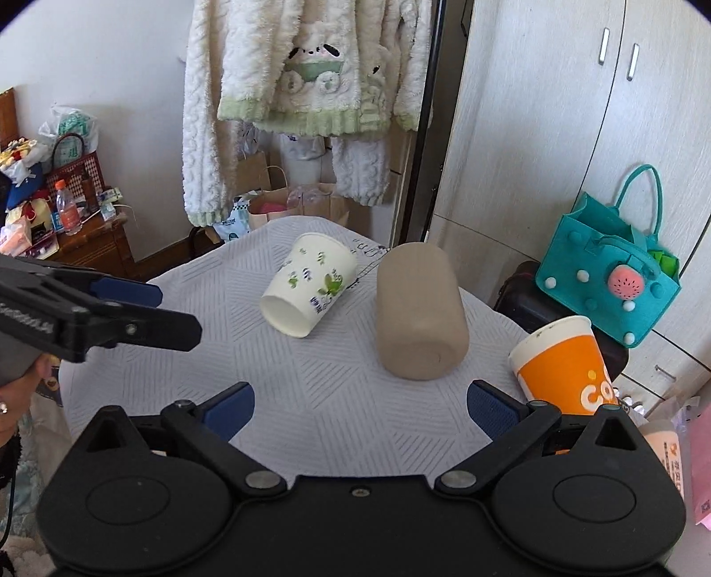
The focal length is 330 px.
Q: distance between the spot at pixel [481, 295] and the spot at pixel [524, 151]? Report lengths in centimetres. 44.3
For this image, is the camera closer to the spot at pixel [481, 295] or not, when compared with the spot at pixel [262, 529]? No
In this picture, how far from the camera is the spot at pixel [385, 202]? Report lengths in centimetres. 107.6
what depth is the spot at pixel [422, 232] at
Report lengths in centimetres. 121.3
Tell me if the spot at pixel [524, 151] is farther away than the spot at pixel [408, 164]. No
